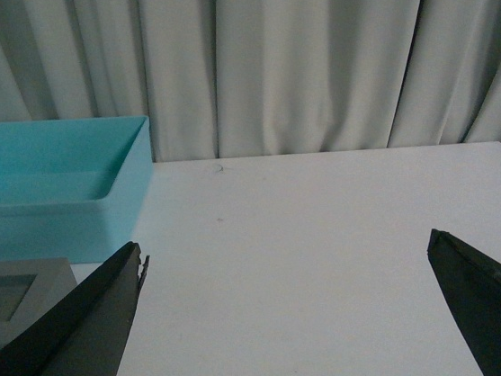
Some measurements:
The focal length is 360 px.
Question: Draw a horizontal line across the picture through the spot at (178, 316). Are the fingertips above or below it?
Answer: above

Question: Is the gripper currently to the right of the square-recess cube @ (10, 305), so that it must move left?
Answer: yes

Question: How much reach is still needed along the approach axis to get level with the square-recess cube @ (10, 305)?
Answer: 14.1 cm

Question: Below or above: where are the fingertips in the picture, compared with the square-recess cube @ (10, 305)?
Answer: above

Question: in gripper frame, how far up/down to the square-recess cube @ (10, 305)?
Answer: down: 20.6 cm

